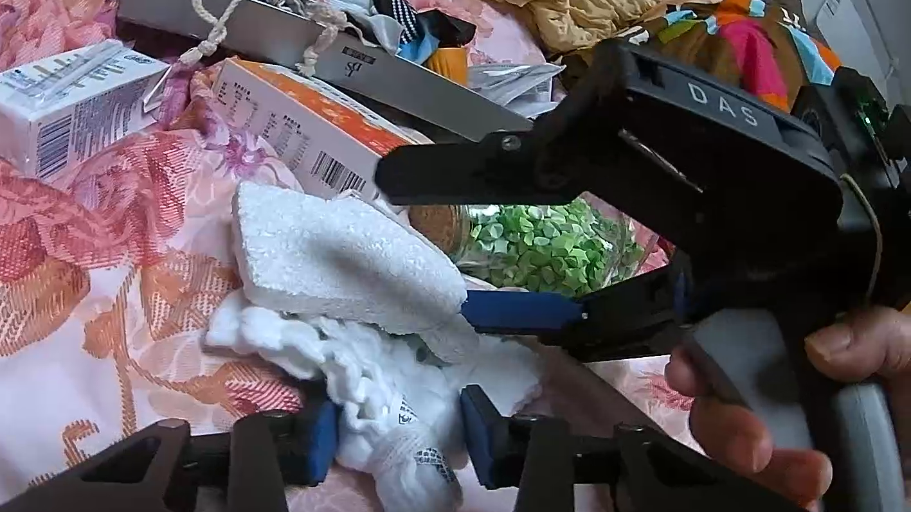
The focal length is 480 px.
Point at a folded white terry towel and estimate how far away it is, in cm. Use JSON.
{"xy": [333, 257], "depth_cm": 15.6}
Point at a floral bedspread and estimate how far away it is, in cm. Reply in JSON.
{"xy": [11, 289], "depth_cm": 10.5}
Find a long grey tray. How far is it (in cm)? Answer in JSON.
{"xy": [294, 38], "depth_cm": 28.2}
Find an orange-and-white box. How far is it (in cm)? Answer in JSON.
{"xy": [307, 128], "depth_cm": 23.9}
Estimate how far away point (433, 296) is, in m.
0.170
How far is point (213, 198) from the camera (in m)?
0.196
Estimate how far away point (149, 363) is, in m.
0.125
